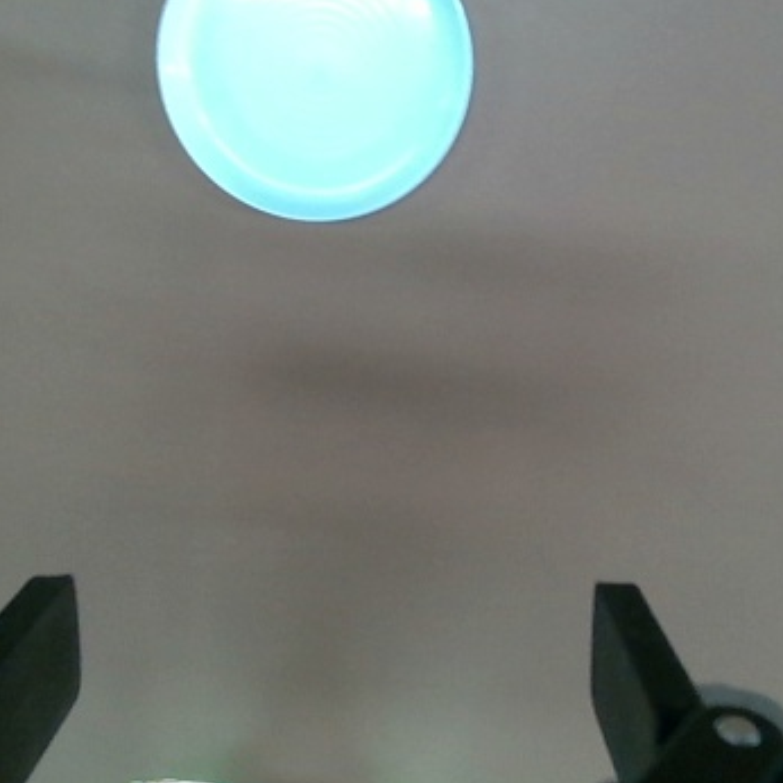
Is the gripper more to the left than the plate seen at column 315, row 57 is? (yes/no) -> No
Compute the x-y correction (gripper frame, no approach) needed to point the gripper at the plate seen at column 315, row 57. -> Left 3.7 cm, up 15.4 cm
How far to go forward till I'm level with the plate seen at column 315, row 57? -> 38.6 cm
